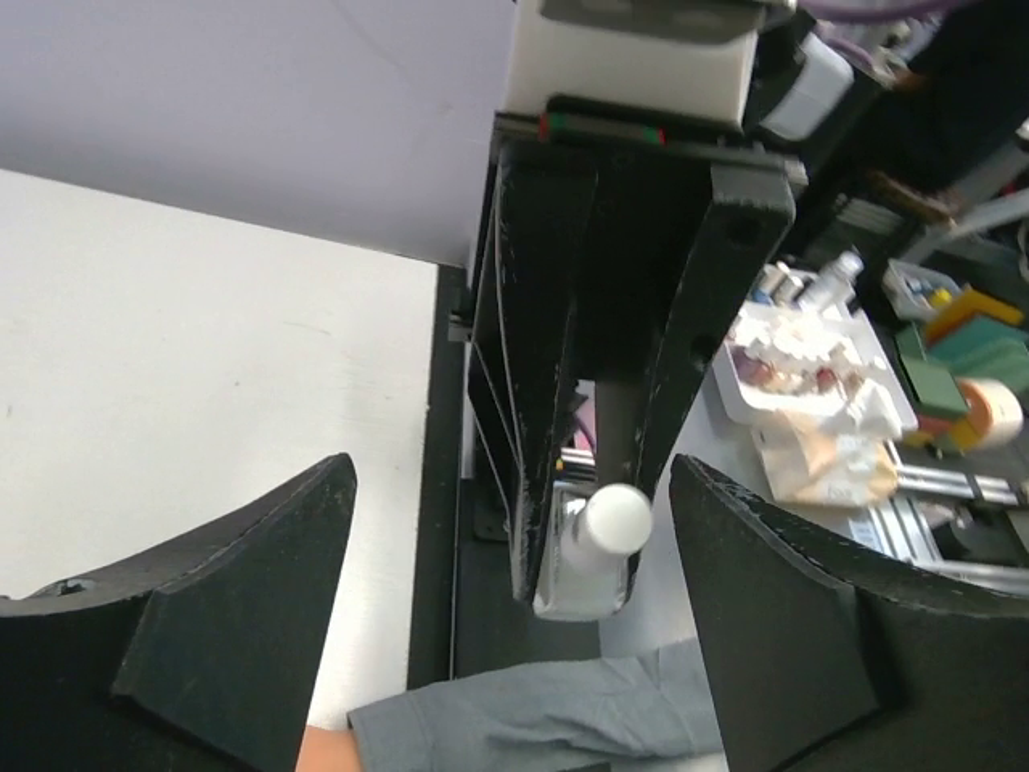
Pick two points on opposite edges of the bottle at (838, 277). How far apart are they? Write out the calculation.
Physical size: about 9.3 cm
Edge pixels: (813, 311), (857, 254)
Apparent size = sqrt((857 - 813)^2 + (311 - 254)^2) = 72 px
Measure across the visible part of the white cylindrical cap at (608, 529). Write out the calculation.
Physical size: about 1.5 cm
Edge pixels: (584, 511), (636, 551)
Apparent size = sqrt((636 - 584)^2 + (551 - 511)^2) = 66 px
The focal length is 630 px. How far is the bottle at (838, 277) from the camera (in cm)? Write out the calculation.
Depth = focal length * physical size / apparent size = 630 * 9.3 / 72 = 81.4 cm
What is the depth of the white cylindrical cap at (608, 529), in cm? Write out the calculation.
Depth = focal length * physical size / apparent size = 630 * 1.5 / 66 = 14.3 cm
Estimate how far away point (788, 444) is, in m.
0.708
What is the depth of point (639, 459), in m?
0.179
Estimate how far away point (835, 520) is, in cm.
72.7
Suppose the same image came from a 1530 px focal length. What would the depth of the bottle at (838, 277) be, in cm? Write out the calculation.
Depth = focal length * physical size / apparent size = 1530 * 9.3 / 72 = 197.6 cm
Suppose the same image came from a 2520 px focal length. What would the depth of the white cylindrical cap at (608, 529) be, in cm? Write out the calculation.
Depth = focal length * physical size / apparent size = 2520 * 1.5 / 66 = 57.3 cm
